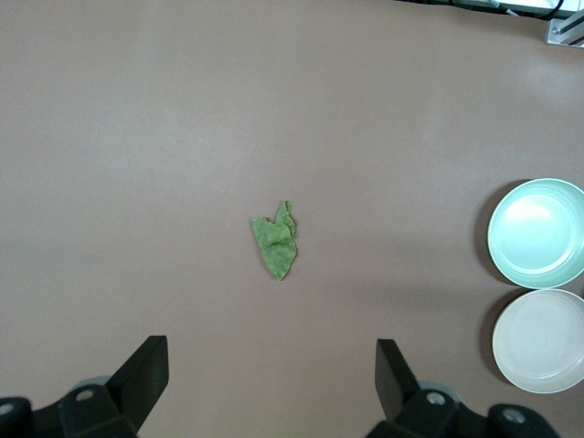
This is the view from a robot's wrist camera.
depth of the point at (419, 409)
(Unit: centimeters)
10
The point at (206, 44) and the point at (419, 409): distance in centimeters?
66
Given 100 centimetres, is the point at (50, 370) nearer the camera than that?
Yes.
